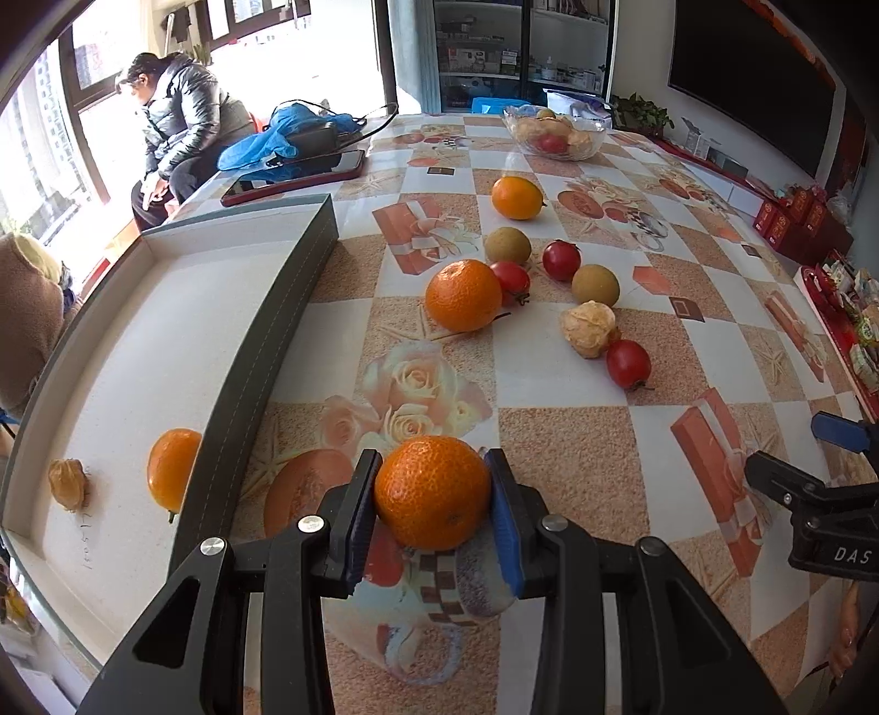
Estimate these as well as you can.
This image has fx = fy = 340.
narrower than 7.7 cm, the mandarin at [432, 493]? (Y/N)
Y.
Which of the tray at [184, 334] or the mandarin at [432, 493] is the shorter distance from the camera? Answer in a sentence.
The nearer to the camera, of the tray at [184, 334] and the mandarin at [432, 493], is the mandarin.
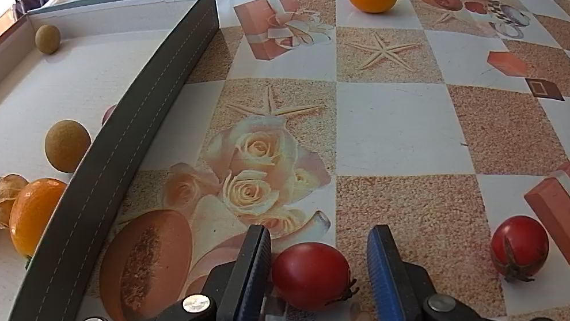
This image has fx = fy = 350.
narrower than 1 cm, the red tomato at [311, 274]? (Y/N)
N.
